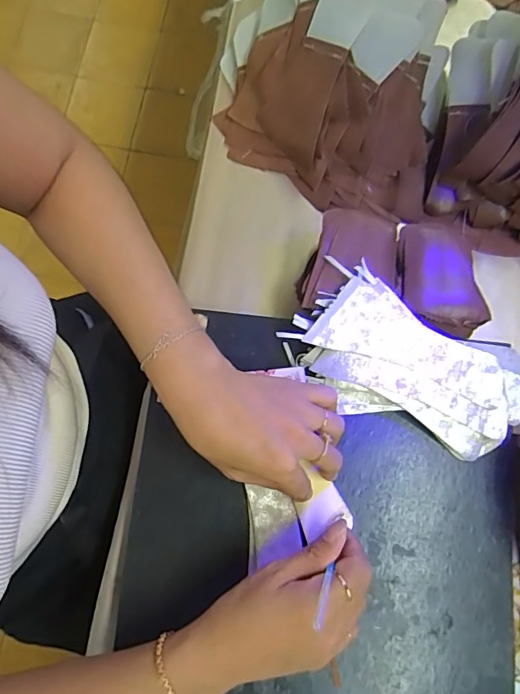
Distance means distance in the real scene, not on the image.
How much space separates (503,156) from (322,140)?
157 mm

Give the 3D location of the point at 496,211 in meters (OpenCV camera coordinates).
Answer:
(0.221, -0.125, 0.449)

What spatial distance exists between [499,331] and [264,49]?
0.349 m

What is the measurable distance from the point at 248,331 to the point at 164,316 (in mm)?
105

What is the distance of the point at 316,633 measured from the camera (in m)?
0.275

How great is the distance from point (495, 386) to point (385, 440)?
0.314 feet

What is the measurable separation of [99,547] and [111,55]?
4.781 feet

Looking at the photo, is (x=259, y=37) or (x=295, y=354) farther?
(x=259, y=37)

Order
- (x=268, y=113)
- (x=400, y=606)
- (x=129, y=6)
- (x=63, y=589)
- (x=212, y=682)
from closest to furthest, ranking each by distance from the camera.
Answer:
1. (x=212, y=682)
2. (x=400, y=606)
3. (x=63, y=589)
4. (x=268, y=113)
5. (x=129, y=6)

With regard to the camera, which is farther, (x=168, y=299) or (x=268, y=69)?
(x=268, y=69)

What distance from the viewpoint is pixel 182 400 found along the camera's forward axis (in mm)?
312

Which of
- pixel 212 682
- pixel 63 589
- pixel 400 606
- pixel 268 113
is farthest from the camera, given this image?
pixel 268 113

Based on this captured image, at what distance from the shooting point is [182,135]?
4.390 ft

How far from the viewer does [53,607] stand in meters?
0.429

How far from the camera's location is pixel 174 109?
4.457ft

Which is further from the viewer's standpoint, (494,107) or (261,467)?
(494,107)

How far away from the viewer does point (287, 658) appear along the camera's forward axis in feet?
0.930

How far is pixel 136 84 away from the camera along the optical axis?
4.570ft

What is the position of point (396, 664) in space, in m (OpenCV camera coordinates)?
(0.103, 0.240, 0.345)

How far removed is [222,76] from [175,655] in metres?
0.524

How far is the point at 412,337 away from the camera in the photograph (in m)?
0.375

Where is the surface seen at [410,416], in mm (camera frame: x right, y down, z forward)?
(126, 59, 393)

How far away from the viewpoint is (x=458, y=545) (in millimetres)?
369
